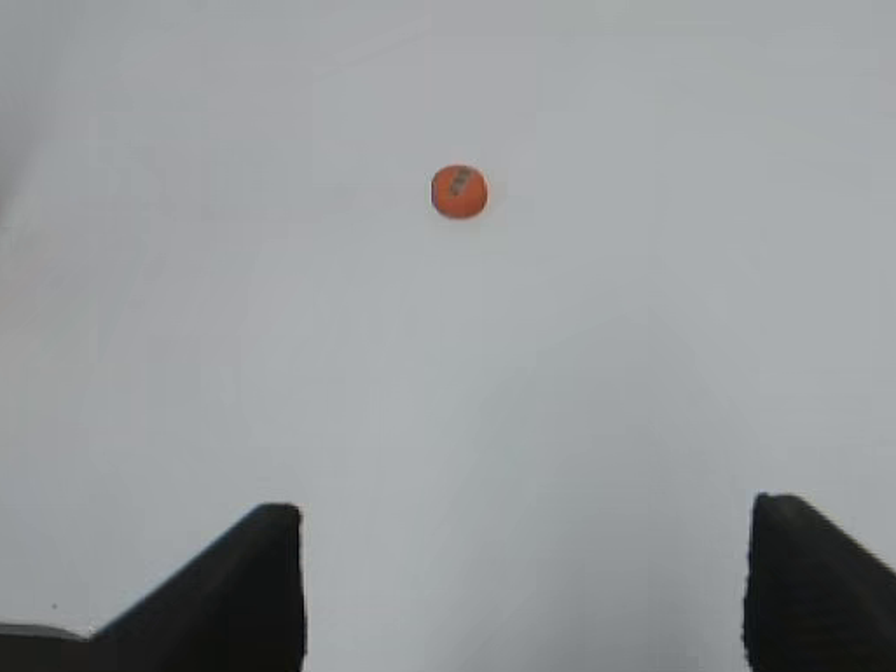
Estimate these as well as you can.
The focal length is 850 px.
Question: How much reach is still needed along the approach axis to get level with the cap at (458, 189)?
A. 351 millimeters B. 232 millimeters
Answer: A

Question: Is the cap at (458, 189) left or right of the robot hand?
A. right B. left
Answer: B

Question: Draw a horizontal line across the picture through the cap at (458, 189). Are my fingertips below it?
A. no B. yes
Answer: B

